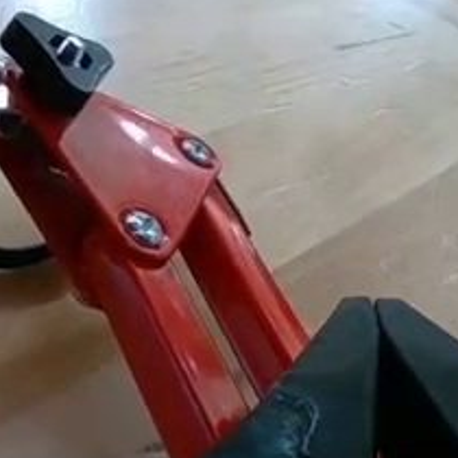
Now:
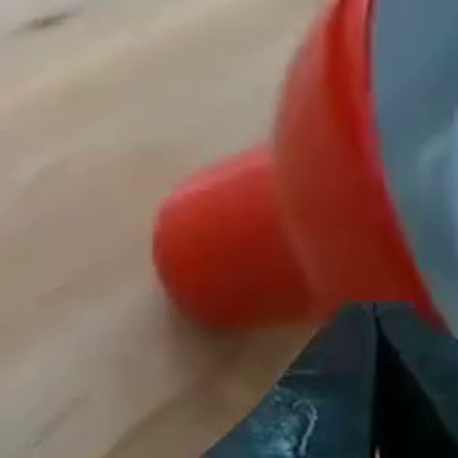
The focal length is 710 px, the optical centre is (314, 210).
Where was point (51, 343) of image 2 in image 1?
out of view
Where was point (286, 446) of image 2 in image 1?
on the gripper
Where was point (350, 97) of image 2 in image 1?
out of view
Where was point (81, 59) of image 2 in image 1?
out of view
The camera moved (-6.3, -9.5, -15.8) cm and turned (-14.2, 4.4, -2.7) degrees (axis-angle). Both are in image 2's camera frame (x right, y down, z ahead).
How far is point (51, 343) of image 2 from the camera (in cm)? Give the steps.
In image 1: out of view, so can't triangulate
Estimated depth: about 21.8 cm
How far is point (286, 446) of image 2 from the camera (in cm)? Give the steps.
In image 1: it moves with the camera, so can't triangulate
Estimated depth: about 6.3 cm
